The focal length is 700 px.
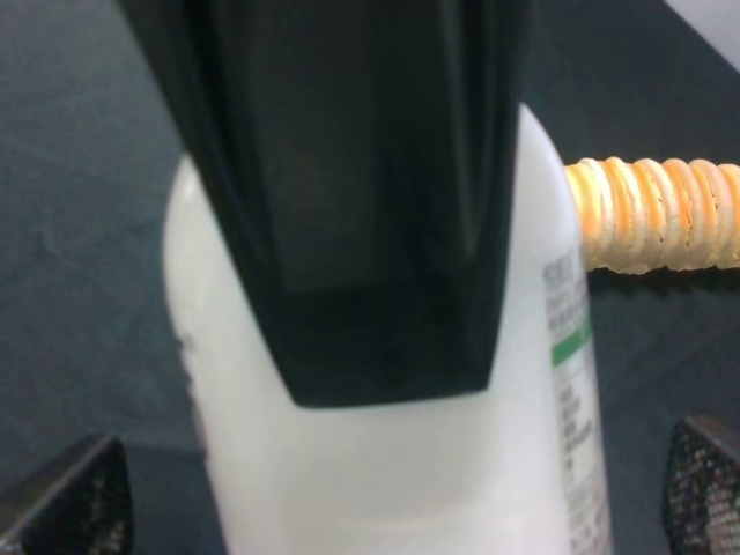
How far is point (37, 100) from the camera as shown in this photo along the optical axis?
39.8cm

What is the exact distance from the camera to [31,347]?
333mm

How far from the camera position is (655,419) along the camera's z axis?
1.125ft

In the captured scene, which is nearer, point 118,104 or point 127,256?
point 127,256

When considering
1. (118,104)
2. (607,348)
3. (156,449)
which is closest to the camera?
(156,449)

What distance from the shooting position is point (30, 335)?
33.5 centimetres

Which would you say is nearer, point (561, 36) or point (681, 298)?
point (681, 298)

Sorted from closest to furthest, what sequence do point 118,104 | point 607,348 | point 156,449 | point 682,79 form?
point 156,449
point 607,348
point 118,104
point 682,79

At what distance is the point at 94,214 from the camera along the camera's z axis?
0.37 meters

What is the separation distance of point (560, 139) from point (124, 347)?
0.879ft

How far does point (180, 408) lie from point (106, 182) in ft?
0.44

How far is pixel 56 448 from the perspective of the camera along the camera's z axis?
31.2cm

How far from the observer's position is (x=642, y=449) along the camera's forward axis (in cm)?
33.5

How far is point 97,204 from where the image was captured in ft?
1.22

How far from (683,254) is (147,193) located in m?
0.28

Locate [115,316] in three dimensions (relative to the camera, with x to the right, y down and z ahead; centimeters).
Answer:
(-12.5, 1.8, 34.4)

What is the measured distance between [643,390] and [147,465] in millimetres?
237

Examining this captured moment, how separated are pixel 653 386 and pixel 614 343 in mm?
27

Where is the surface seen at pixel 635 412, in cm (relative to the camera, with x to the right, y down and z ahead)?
(12.7, 6.5, 34.3)

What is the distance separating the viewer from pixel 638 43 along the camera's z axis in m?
0.46

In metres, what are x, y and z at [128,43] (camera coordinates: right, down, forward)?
(-0.145, -0.140, 0.423)

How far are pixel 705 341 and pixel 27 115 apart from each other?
384mm

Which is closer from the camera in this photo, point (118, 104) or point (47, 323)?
point (47, 323)
